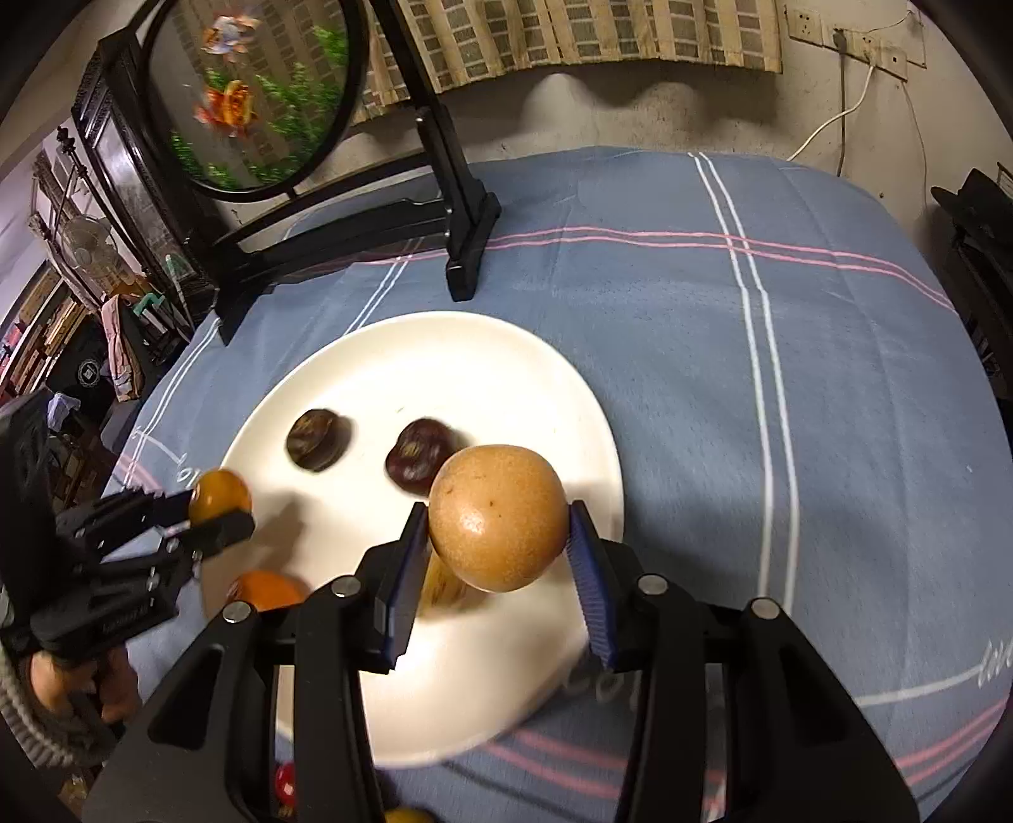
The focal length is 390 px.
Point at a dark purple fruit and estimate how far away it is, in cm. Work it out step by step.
Location: (423, 447)
Edge pixels: (399, 486), (440, 423)
Apparent span = sqrt((440 - 399)^2 + (486 - 423)^2) = 75 px
Actual span: about 3.9 cm
Distance = focal length * actual span / apparent span = 390 * 3.9 / 75 = 20.3 cm
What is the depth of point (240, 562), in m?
0.199
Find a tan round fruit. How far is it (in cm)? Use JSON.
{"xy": [497, 501], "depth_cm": 10.0}
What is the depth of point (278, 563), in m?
0.201
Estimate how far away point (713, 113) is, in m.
0.569
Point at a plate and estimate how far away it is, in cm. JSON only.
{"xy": [476, 670], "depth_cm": 14.1}
